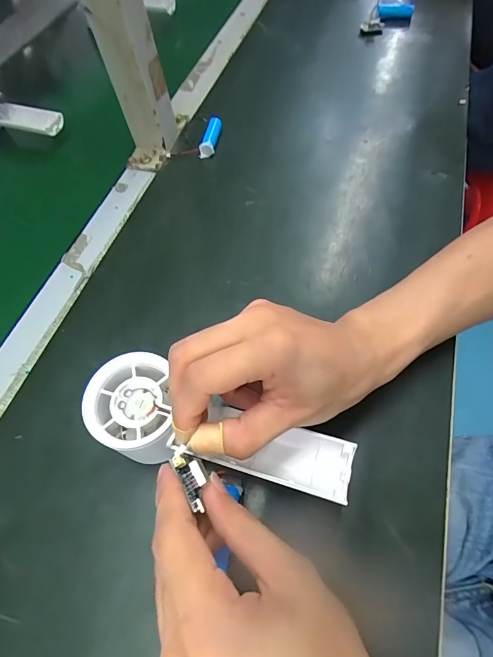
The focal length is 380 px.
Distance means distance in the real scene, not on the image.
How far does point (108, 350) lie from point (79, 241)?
127 millimetres

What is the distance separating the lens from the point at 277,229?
350 mm

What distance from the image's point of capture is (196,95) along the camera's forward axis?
1.593 feet

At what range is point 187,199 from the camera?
0.379 meters

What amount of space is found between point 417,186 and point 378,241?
0.091 meters

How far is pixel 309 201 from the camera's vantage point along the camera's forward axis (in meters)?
0.368

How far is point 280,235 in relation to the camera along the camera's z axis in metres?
0.344

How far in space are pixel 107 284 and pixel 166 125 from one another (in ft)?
0.628

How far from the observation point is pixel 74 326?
1.012ft

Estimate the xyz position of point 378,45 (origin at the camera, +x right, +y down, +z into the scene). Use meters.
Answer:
(0.179, -0.383, 0.511)

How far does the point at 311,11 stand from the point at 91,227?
51.1 cm

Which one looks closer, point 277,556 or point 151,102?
point 277,556

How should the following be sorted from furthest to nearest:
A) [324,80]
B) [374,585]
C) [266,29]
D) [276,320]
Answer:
[266,29]
[324,80]
[374,585]
[276,320]

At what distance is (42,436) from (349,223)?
0.999 feet

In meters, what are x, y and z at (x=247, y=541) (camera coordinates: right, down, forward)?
(0.000, 0.096, 0.169)

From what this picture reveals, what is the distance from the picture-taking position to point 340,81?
0.473 meters

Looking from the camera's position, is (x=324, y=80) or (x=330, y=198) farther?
(x=324, y=80)

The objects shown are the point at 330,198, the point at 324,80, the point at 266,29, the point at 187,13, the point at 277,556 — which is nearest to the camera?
the point at 277,556

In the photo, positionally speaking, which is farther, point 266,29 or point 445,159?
point 266,29

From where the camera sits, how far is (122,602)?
0.218 metres

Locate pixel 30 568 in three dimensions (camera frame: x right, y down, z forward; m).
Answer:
(-0.130, 0.144, 0.226)

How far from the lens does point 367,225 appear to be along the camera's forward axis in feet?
1.125

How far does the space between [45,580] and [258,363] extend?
18.9cm
